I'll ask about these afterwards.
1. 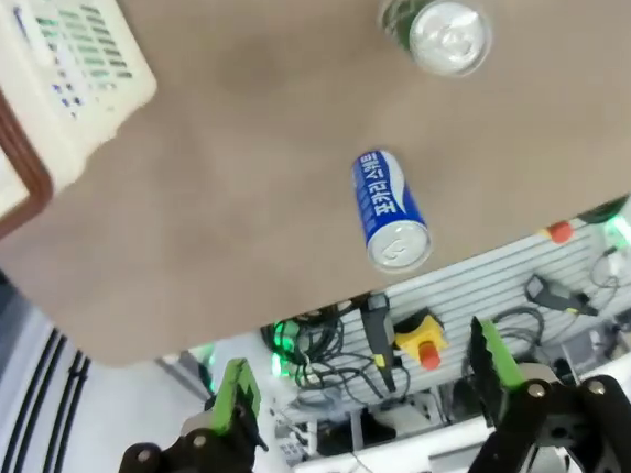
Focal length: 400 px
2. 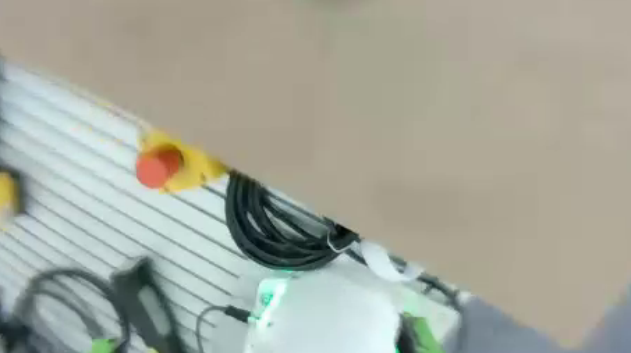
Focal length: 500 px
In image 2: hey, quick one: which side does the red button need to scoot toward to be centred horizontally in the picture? right
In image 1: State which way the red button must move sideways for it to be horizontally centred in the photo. left
